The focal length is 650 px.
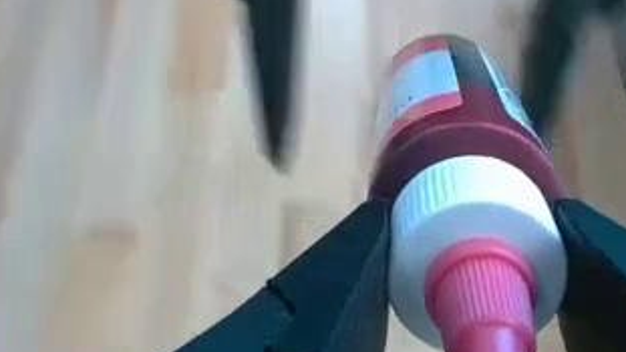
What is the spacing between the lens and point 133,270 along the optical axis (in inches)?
16.08

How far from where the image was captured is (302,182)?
404 mm

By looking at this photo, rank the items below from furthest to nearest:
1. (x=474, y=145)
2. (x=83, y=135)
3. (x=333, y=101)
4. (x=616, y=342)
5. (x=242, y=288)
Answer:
(x=83, y=135)
(x=333, y=101)
(x=242, y=288)
(x=474, y=145)
(x=616, y=342)

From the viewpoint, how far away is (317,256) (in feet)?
0.281

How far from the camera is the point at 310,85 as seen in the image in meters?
0.429

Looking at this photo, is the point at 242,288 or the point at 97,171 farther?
the point at 97,171

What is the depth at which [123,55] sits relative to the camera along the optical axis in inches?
18.53

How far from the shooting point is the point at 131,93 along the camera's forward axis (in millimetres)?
456

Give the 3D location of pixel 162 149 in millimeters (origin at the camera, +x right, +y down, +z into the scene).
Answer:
(-93, -18, 435)

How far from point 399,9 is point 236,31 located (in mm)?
113

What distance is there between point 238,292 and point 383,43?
0.181 metres

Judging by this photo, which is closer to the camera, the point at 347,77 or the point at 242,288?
the point at 242,288

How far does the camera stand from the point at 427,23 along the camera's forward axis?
0.426 m

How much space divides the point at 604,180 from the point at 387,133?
291 millimetres

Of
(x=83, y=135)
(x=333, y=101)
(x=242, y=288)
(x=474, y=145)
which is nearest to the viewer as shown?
(x=474, y=145)

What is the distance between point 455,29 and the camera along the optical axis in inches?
16.51

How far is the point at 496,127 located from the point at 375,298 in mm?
34

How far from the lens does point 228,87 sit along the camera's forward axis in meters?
0.442

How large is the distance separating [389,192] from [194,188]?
325mm

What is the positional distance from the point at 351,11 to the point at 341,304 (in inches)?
15.50

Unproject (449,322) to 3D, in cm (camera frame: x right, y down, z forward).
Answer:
(1.8, 1.9, 8.5)

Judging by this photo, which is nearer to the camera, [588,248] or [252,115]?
[588,248]

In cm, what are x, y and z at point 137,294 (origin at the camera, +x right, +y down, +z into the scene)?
(-9.8, 6.7, 40.3)
